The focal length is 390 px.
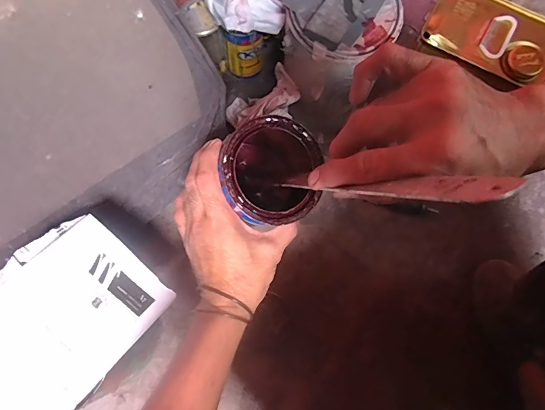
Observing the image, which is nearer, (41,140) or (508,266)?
(41,140)

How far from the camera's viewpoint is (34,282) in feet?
1.466

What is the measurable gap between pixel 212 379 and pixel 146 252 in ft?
1.232

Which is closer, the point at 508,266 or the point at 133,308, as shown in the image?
the point at 133,308

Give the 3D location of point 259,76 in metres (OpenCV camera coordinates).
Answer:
(-0.026, -0.257, 0.780)

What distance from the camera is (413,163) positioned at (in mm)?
238

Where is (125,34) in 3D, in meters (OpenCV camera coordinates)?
(-0.175, -0.203, 0.464)

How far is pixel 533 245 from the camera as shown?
2.106ft

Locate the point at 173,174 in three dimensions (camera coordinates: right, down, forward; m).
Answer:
(-0.152, -0.047, 0.602)

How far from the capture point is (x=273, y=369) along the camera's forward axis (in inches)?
24.25

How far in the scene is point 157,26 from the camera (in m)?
0.469

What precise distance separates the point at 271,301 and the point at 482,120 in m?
0.470

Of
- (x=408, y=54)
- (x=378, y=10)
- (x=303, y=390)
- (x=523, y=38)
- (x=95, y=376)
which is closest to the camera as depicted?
(x=408, y=54)

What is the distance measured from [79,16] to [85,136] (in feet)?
0.494

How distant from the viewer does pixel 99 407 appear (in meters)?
0.596

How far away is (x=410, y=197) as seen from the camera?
0.704 feet

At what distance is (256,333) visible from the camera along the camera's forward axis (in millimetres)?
625

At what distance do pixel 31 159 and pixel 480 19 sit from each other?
23.70 inches

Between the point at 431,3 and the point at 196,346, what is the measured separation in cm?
78.3

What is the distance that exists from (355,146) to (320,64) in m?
0.309

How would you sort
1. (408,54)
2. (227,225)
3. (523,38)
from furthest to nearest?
(523,38) → (227,225) → (408,54)

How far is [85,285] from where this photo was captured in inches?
17.69

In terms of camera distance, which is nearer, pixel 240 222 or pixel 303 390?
pixel 240 222
